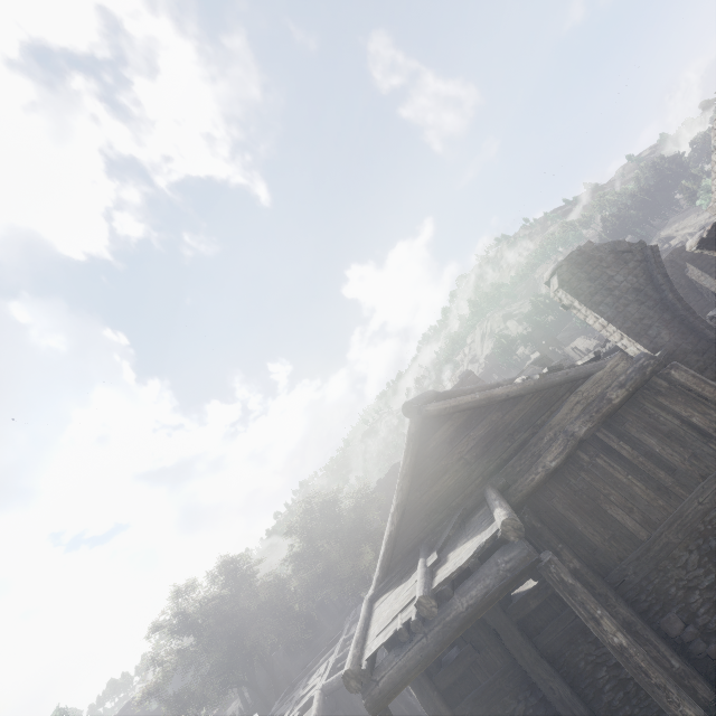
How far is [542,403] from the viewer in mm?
8906

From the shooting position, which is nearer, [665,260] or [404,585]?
[404,585]

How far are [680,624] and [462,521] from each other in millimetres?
4387

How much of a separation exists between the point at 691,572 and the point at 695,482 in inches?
70.0

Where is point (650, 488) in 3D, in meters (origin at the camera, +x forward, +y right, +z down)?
(7.77, 6.35, 2.83)

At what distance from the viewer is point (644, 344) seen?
428 inches

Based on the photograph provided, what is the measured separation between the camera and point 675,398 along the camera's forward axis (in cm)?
791

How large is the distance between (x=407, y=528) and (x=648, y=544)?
5.23m

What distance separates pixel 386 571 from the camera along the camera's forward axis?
9500mm

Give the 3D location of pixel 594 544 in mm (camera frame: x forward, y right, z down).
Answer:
(7961, 5262, 4142)

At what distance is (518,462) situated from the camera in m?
8.85

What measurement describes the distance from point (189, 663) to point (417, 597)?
29.5 metres

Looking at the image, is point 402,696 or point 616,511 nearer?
point 616,511

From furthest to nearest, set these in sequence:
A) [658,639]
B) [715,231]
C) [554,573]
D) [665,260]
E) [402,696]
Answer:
[665,260] > [402,696] > [715,231] > [658,639] > [554,573]

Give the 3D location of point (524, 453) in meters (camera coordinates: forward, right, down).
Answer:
(8.84, 4.10, 2.36)

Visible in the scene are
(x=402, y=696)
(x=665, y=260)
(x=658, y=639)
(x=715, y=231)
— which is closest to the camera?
(x=658, y=639)

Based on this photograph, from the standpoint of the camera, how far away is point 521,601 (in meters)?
8.13

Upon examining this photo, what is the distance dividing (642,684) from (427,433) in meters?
5.65

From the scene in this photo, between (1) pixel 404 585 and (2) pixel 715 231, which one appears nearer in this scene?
(1) pixel 404 585

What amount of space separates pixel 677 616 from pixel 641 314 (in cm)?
803

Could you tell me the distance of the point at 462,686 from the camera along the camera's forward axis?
8352mm

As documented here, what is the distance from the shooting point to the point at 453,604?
22.5 feet

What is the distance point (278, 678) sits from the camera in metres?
31.6
